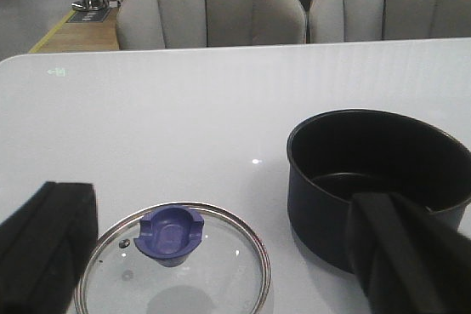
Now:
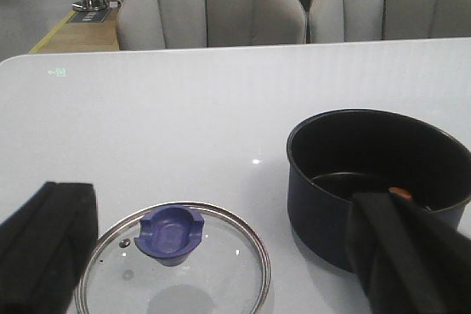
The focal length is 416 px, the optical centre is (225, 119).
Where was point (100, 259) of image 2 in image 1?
[100, 260]
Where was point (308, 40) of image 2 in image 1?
[307, 40]
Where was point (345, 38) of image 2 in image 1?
[345, 38]
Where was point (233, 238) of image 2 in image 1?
[233, 239]
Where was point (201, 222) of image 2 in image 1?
[200, 222]
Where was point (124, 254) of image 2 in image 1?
[124, 255]
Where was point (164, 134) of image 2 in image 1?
[164, 134]
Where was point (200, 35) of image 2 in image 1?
[200, 34]
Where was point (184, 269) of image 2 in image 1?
[184, 270]
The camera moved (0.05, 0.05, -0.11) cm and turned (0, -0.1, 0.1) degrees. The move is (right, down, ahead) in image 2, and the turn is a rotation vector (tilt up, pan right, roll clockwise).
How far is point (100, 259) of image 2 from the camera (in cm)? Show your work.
Same point in image 1: (100, 260)
Lens distortion: small
Corrected for the turn = (100, 260) rotated by (0, 0.1, -0.1) degrees = (101, 260)
Shift in x = 101 - 100 = 1 px, too small to triangulate
Depth by eye ~ 40.1 cm
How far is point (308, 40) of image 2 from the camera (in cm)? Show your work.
Same point in image 1: (307, 40)
Lens distortion: small
Corrected for the turn = (307, 40) rotated by (0, 0.1, -0.1) degrees = (308, 40)
Shift in x = 308 - 308 = 0 px, too small to triangulate
Depth by eye ~ 111.1 cm
